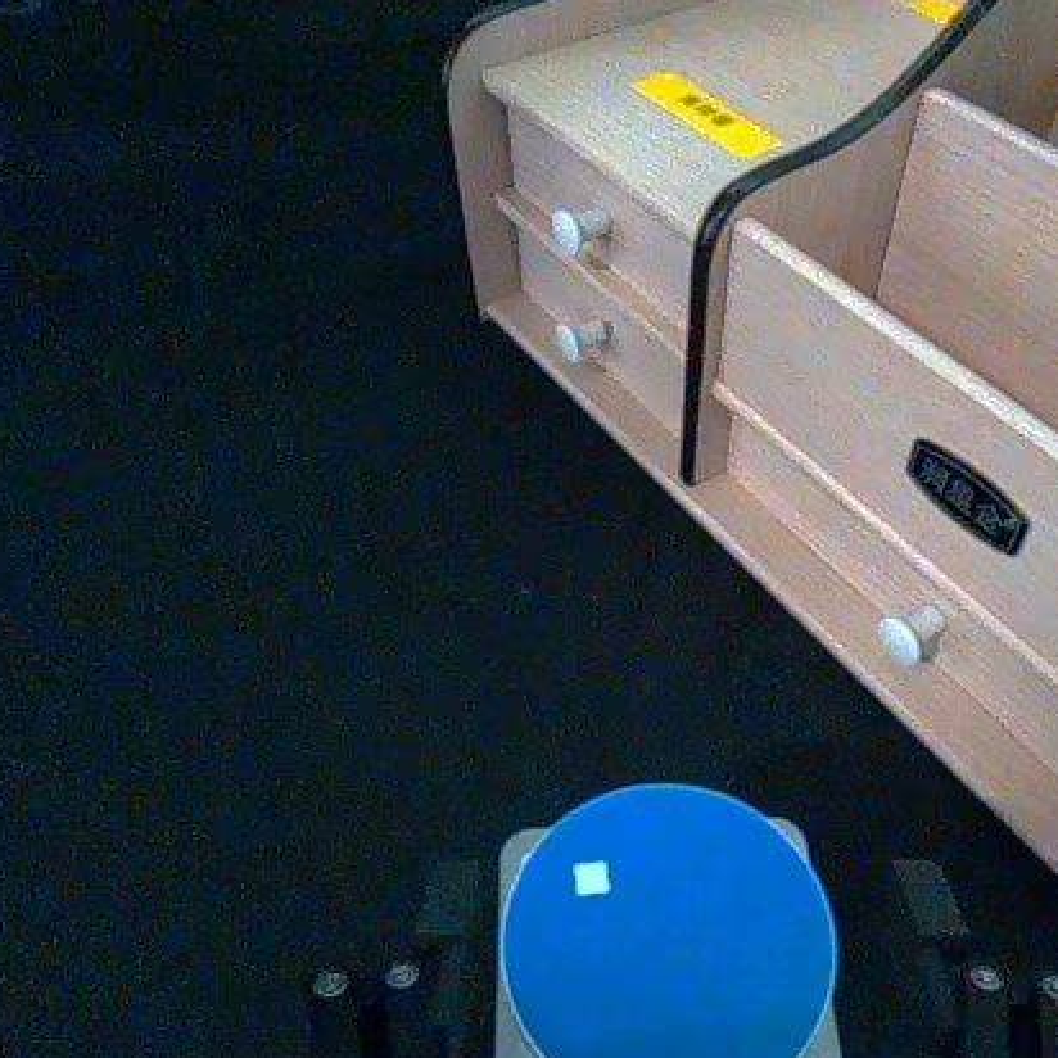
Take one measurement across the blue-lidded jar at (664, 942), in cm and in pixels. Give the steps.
Physical size ~ 5.3 cm
Endpoints: (499, 949), (835, 935)
Size in pixels = sqrt((835 - 499)**2 + (949 - 935)**2) = 336 px
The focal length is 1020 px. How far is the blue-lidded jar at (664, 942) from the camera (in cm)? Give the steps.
Distance from the camera = focal length * physical size / size in pixels = 1020 * 5.3 / 336 = 16.1 cm
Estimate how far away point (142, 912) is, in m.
0.221
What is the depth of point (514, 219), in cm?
31.0
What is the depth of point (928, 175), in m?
0.247
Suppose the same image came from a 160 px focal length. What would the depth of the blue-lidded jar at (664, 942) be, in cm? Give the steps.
Distance from the camera = focal length * physical size / size in pixels = 160 * 5.3 / 336 = 2.5 cm
